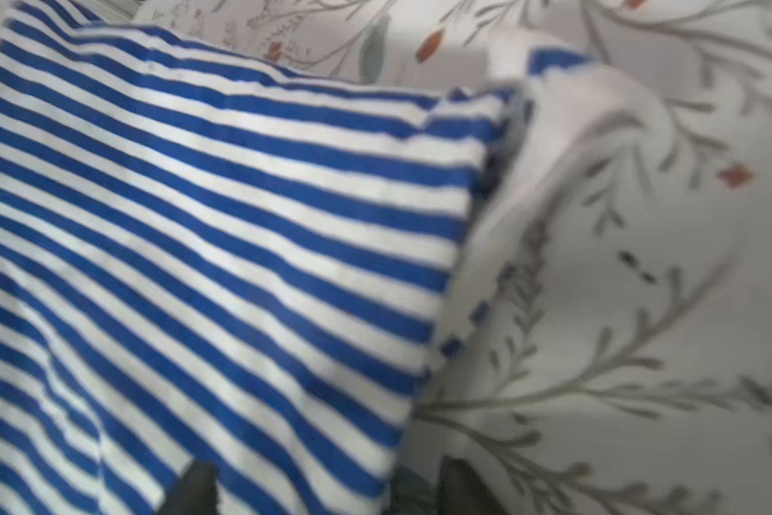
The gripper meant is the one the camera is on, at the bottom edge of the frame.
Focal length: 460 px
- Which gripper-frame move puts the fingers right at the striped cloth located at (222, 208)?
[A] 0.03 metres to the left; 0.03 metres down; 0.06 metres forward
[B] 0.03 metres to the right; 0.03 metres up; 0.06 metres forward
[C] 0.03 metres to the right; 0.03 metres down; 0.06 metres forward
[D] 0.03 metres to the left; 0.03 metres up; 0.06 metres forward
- [D] 0.03 metres to the left; 0.03 metres up; 0.06 metres forward
